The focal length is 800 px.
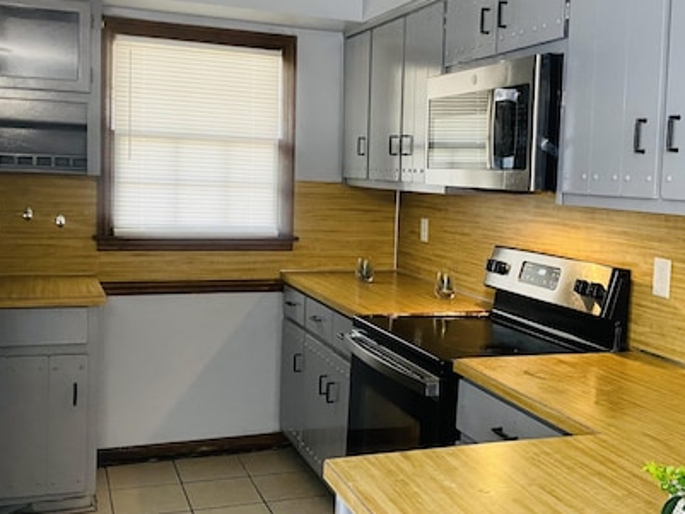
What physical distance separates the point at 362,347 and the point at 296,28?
1952 mm

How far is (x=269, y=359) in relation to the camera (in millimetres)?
4333

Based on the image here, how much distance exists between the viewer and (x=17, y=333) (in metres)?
3.36

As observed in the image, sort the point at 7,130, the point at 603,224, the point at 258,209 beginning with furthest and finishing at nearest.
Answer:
the point at 258,209 > the point at 7,130 > the point at 603,224

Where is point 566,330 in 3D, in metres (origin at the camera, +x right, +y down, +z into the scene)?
(0.79, 0.26, 2.81)

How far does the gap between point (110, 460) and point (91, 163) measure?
1.50 meters

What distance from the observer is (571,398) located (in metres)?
2.04

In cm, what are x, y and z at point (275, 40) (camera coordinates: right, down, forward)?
(-35, -113, 420)

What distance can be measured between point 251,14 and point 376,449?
87.0 inches

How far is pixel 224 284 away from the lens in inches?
165

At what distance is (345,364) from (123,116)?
1.69 metres

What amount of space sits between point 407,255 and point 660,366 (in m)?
2.10

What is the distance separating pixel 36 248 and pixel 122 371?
74cm

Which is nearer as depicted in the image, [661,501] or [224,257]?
[661,501]

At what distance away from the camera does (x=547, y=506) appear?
1407 millimetres

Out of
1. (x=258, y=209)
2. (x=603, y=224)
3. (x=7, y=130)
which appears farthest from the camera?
(x=258, y=209)

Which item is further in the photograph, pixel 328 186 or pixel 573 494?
pixel 328 186

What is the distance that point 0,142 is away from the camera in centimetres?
361

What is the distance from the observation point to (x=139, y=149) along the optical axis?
4036 millimetres

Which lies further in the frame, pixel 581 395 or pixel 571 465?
pixel 581 395

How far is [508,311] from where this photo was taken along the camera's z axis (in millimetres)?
3162

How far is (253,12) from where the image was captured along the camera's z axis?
3909mm

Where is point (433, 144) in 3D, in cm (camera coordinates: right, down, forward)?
(37, -46, 323)
